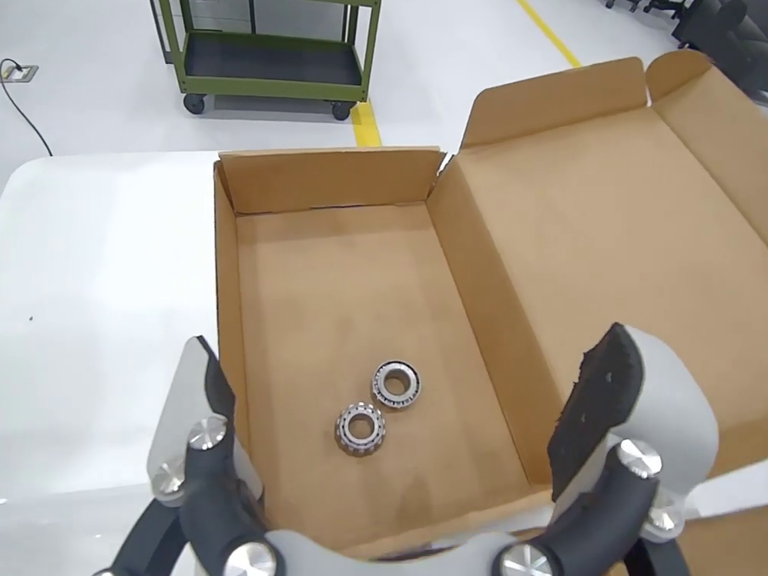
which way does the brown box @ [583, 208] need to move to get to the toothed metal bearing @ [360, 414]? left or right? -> Left.
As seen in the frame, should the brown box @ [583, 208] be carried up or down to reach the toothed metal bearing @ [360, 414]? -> Down.
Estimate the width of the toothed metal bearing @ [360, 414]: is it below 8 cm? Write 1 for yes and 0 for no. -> 1
